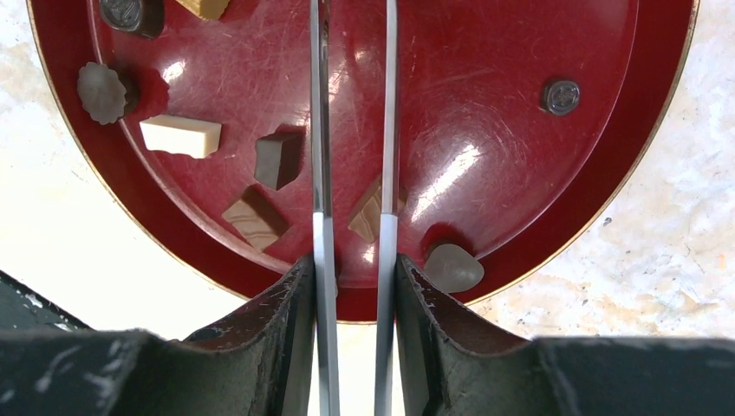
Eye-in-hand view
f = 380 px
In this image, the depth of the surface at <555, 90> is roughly 18.4 centimetres.
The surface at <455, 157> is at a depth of 21.0 centimetres.
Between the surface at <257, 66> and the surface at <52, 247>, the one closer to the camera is the surface at <257, 66>.
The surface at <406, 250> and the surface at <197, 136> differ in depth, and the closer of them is the surface at <197, 136>.
